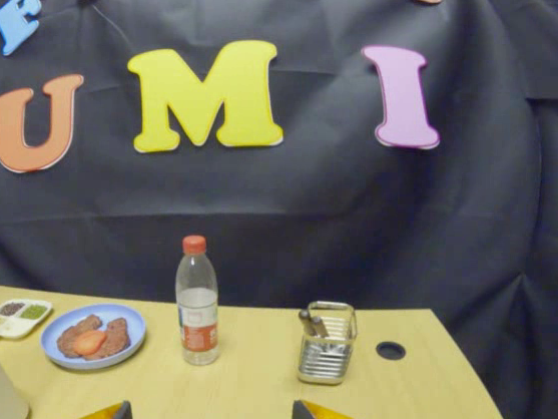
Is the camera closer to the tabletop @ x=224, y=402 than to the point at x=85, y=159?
yep
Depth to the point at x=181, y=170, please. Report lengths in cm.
74.0 cm
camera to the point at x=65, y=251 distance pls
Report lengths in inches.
28.9 in
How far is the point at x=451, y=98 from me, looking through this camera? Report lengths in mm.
703 mm
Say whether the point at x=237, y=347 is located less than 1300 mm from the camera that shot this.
yep
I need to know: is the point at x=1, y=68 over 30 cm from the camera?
yep
